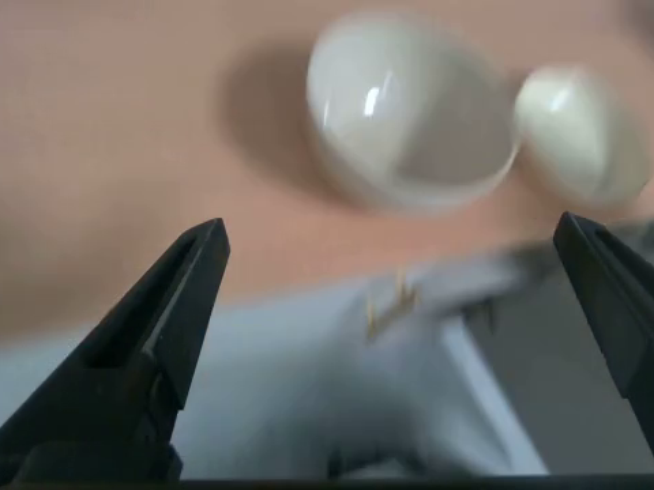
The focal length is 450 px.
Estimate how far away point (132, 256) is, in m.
0.254
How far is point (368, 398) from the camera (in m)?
1.035
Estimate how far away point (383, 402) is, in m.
1.042
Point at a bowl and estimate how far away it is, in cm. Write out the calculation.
Pixel: (582, 131)
Edges: (548, 67), (616, 203)
Apparent size = √((616 - 548)² + (203 - 67)²) = 152 px
Actual size ≈ 13.7 cm
Distance from the camera = focal length × actual size / apparent size = 450 × 13.7 / 152 = 40.6 cm
